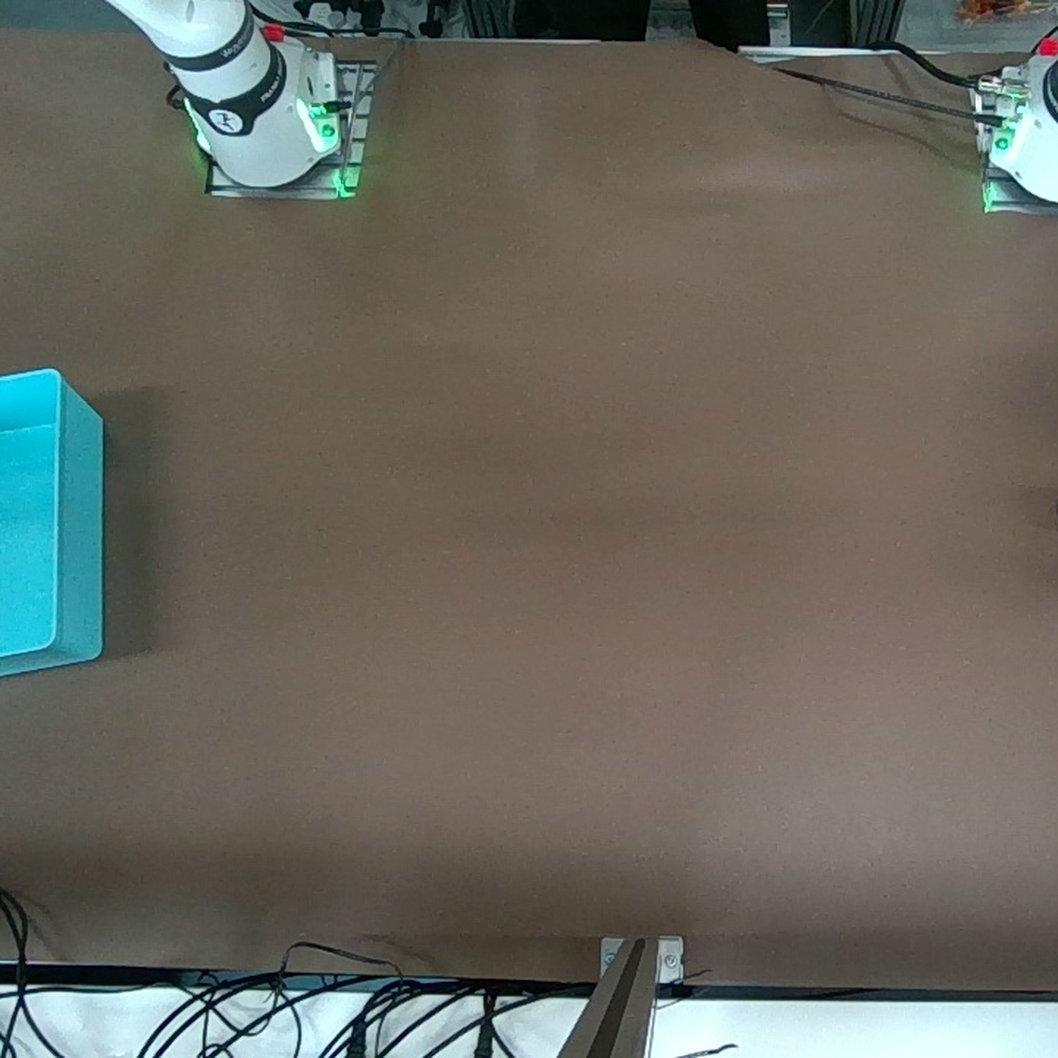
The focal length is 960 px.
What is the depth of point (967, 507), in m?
1.111
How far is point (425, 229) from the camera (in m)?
1.233
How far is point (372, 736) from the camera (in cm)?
103.0
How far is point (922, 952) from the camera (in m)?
0.964
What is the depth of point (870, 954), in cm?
96.3
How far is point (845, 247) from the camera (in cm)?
122.0
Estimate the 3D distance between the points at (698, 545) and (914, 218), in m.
0.525
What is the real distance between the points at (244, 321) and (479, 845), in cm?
70.3
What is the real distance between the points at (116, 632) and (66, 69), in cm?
81.6
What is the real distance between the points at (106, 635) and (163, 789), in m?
0.188
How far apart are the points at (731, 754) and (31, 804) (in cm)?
74.1
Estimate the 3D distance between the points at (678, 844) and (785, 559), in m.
0.332
